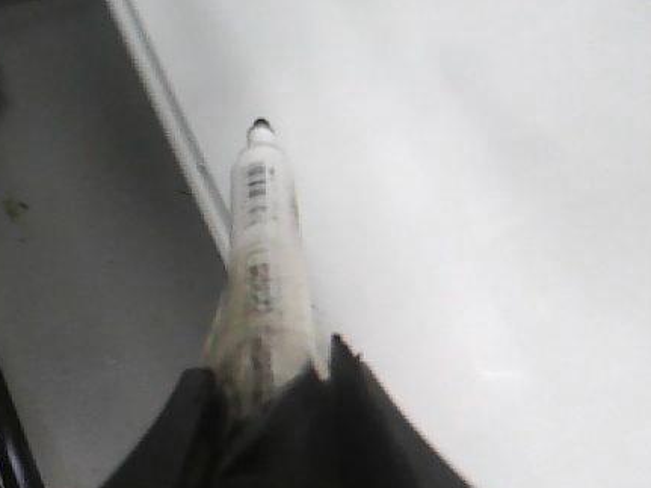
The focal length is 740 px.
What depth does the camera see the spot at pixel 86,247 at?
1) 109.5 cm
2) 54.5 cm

1) 109.5 cm

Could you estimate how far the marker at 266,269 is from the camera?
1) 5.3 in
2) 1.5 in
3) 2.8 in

1) 5.3 in

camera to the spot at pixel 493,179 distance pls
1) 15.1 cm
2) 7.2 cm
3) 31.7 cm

3) 31.7 cm

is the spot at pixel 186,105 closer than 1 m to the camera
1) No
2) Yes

2) Yes

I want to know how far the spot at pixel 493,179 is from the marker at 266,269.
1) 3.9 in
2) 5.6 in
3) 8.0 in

3) 8.0 in

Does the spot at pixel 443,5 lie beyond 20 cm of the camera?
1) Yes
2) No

1) Yes

